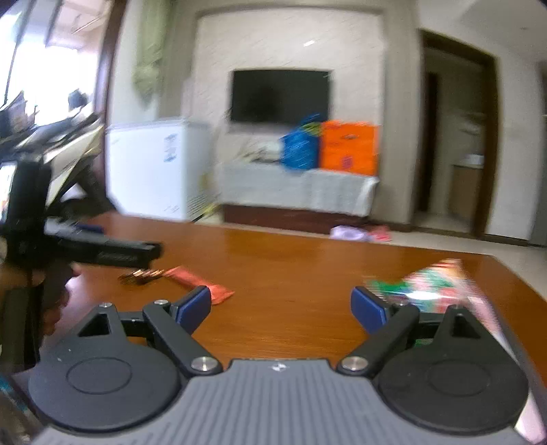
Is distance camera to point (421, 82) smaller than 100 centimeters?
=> no
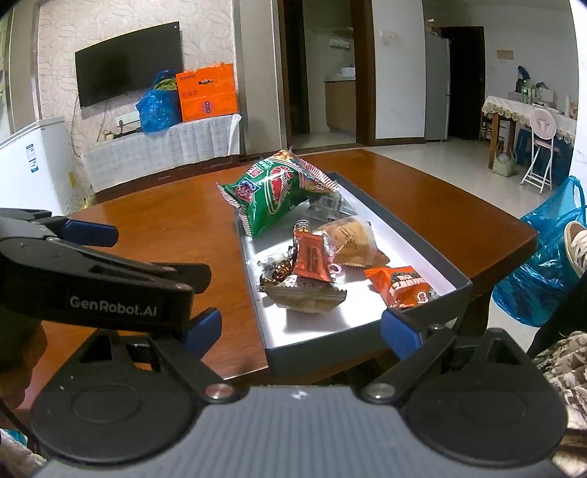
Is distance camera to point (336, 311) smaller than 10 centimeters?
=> no
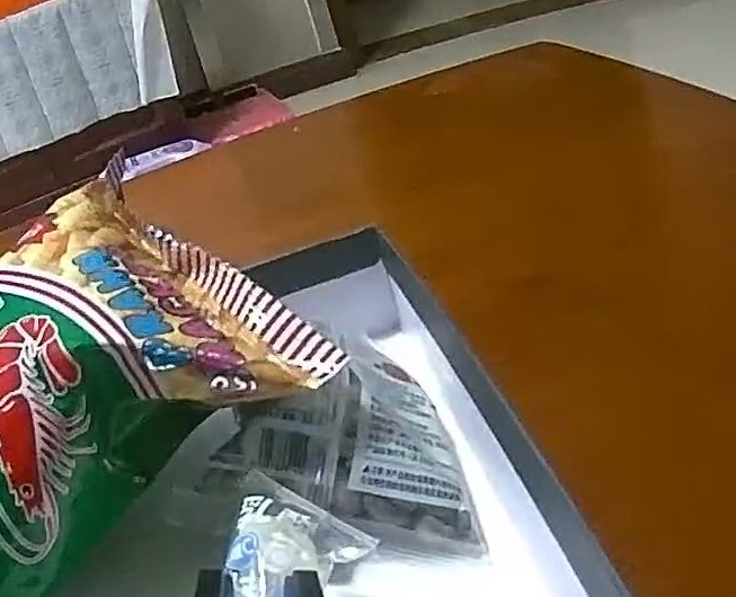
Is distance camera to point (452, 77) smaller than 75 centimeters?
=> yes
